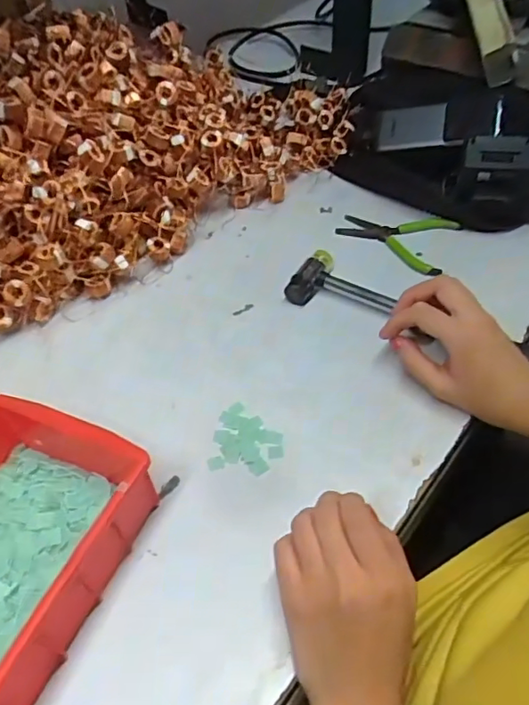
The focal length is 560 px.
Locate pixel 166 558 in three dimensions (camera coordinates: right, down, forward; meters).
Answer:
(-0.067, 0.140, 0.381)

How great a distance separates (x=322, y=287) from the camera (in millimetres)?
527

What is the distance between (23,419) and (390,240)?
38.0 centimetres

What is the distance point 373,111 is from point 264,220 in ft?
0.62

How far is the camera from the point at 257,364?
0.49 m

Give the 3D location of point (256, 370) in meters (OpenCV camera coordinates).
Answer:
(-0.007, 0.016, 0.484)

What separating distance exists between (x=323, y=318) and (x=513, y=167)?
22.4 centimetres

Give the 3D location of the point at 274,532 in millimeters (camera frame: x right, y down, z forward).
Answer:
(7, 125, 389)

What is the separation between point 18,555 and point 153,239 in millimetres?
310

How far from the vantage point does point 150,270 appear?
563mm

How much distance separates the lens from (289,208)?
2.034 ft

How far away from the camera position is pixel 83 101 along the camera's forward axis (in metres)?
0.52

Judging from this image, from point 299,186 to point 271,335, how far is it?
0.727 ft

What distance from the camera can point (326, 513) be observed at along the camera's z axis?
1.106 ft

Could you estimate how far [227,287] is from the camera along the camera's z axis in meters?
0.55

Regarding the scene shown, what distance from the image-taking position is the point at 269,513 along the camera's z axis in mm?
398

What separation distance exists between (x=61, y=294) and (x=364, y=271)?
300 millimetres

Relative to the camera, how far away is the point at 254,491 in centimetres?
40.9

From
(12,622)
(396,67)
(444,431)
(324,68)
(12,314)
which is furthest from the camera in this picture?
(324,68)

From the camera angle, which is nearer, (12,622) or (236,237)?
(12,622)

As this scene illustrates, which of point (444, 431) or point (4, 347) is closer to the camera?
point (444, 431)

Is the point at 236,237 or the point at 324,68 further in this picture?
the point at 324,68

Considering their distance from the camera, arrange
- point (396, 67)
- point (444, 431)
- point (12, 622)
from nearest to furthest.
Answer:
point (12, 622) → point (444, 431) → point (396, 67)
